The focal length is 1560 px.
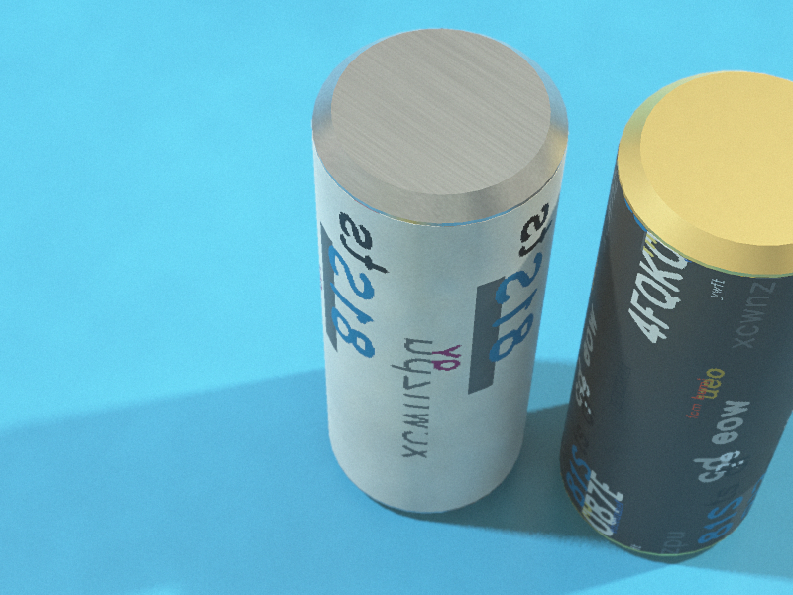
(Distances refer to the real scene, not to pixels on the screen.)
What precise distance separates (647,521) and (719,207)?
11.3cm

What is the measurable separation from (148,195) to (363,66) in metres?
0.166

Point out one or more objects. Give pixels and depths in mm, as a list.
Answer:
- can (434, 259): 317 mm

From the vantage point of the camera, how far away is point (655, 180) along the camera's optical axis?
12.15 inches

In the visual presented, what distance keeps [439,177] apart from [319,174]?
0.028m

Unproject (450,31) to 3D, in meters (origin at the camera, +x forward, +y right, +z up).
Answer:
(0.331, 0.011, 0.056)

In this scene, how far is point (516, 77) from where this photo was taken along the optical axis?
32.4 cm

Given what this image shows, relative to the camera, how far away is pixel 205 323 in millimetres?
449

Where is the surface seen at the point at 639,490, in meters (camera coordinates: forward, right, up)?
(0.380, 0.059, -0.047)

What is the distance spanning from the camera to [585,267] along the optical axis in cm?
46.2

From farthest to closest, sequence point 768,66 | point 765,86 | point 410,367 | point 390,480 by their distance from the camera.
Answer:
1. point 768,66
2. point 390,480
3. point 410,367
4. point 765,86

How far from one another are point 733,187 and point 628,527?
0.120 metres

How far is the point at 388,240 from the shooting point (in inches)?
12.42

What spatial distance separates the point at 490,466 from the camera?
1.315ft

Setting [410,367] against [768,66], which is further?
[768,66]

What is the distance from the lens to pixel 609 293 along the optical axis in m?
0.337

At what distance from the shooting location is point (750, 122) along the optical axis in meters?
0.317

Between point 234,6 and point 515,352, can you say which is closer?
point 515,352
